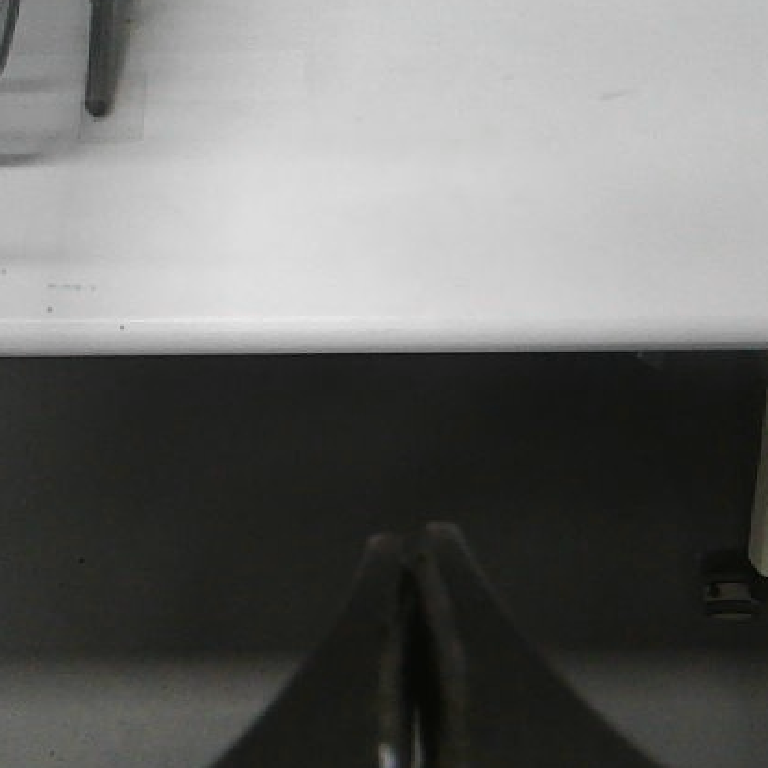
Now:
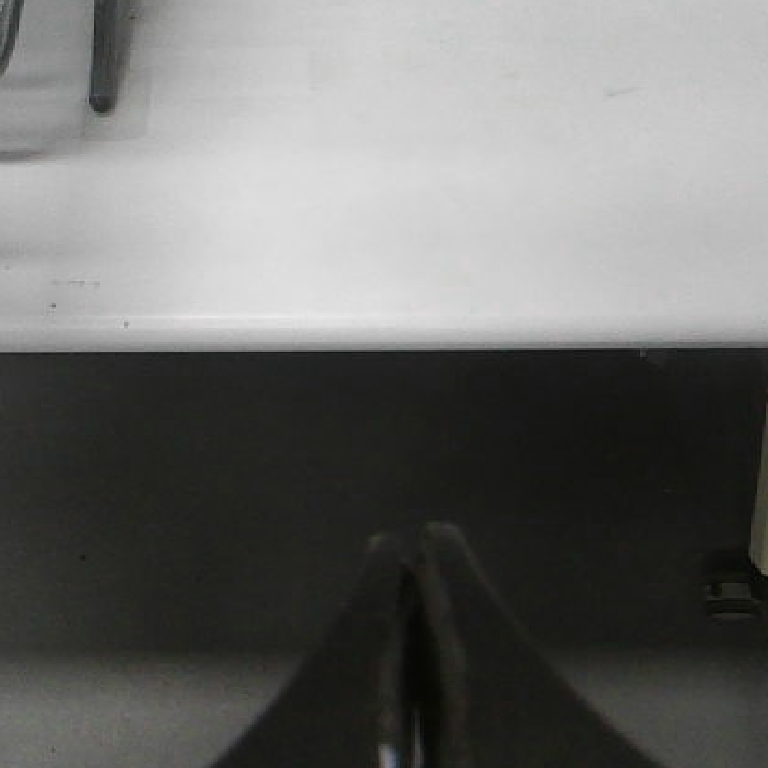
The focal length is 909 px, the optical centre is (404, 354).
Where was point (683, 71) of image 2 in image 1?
[680, 72]
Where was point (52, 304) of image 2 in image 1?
[49, 308]
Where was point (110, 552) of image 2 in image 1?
[108, 555]
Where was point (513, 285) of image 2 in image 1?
[511, 287]
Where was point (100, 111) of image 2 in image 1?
[97, 115]
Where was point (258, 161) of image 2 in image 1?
[255, 164]
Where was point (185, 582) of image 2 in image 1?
[184, 584]
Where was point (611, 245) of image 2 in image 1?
[609, 246]
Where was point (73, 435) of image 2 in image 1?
[70, 438]
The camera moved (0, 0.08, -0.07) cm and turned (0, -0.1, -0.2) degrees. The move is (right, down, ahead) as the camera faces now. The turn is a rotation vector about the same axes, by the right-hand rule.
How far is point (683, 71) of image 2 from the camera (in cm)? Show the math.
Match in image 1: (680, 72)
Lens distortion: small
Without the rotation = (680, 72) rotated by (0, 0.1, 0.2) degrees = (683, 73)
Shift in y = 73 - 71 = 2 px, too small to triangulate
Estimated depth ~ 44.0 cm
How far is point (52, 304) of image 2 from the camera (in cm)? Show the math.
Match in image 1: (49, 308)
Lens distortion: small
Without the rotation = (49, 308) rotated by (0, 0.1, 0.2) degrees = (51, 307)
Shift in y = 307 - 304 = 3 px, too small to triangulate
Estimated depth ~ 38.8 cm
